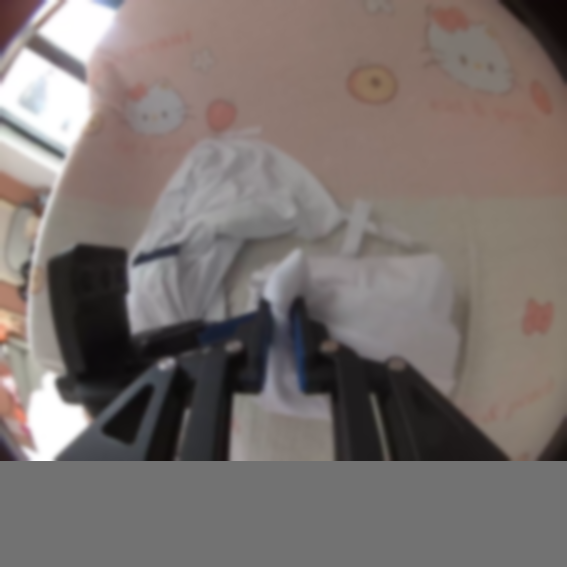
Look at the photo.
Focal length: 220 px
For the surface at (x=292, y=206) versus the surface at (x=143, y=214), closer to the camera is the surface at (x=292, y=206).
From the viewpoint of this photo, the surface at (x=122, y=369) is 3.3 inches away.
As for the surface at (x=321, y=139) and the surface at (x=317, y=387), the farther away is the surface at (x=321, y=139).
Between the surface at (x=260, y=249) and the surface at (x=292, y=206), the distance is 2.2 inches.
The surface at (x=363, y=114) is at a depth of 8.0 inches.
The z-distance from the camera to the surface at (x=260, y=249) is 8.8 inches.
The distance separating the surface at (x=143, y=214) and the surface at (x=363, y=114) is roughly 18.3 inches.
